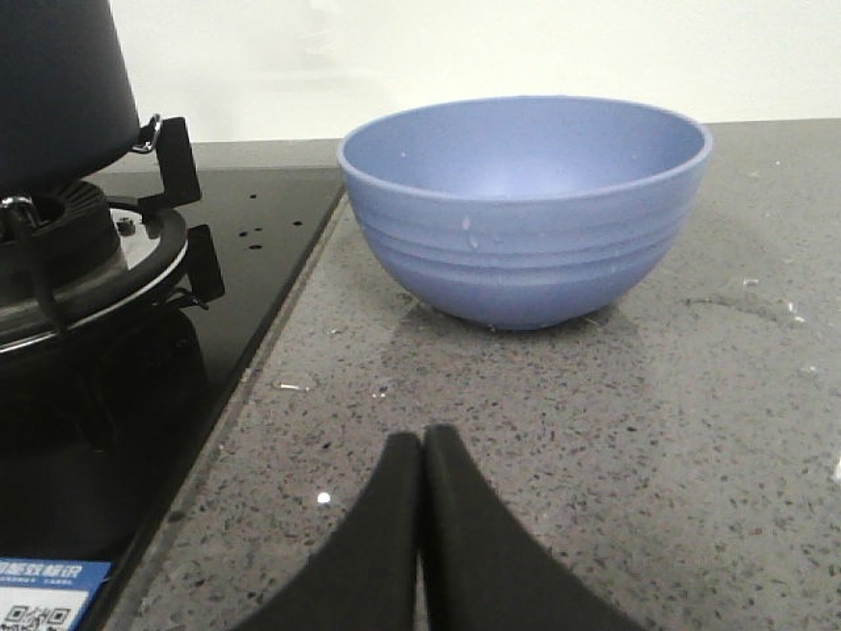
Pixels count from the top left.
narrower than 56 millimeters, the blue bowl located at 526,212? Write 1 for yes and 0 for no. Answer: 0
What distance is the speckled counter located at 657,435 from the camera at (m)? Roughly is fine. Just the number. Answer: 0.21
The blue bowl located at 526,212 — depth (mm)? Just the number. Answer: 202
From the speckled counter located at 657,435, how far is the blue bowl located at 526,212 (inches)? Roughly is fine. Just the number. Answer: 3
